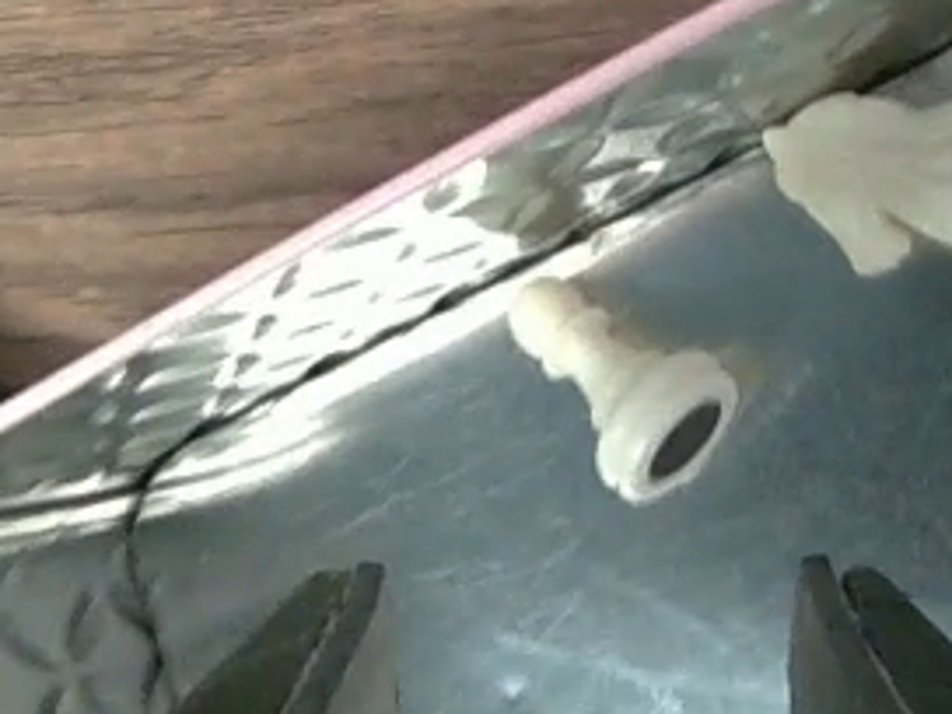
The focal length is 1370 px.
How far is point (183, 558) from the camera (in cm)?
16.0
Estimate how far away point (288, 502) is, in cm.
15.7
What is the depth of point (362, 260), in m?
0.117
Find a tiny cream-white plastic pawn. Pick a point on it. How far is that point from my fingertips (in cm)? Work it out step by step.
Where the fingertips would meet: pixel (589, 650), depth ≈ 9.5 cm
Tiny cream-white plastic pawn: pixel (663, 404), depth ≈ 13.0 cm
Ahead = object depth - fingertip depth = 13.0 - 9.5 = 3.5 cm
Right of the fingertips ≈ 0.8 cm
Down from the fingertips ≈ -1.1 cm
Total distance = √(ahead² + right² + down²) = √(3.5² + 0.8² + (-1.1)²) = 3.8 cm
